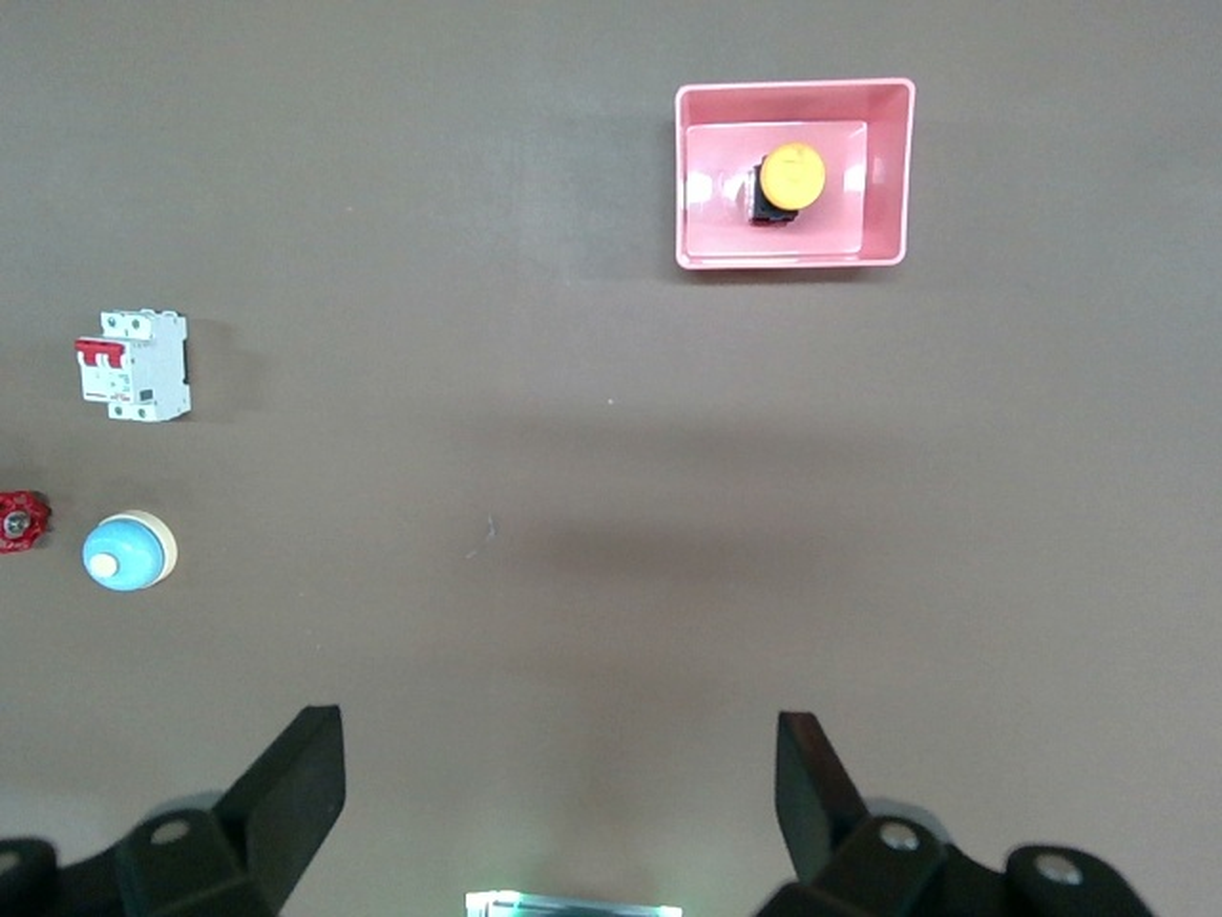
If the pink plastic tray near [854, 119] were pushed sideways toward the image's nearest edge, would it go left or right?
right

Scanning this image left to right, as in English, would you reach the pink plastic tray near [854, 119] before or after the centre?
after

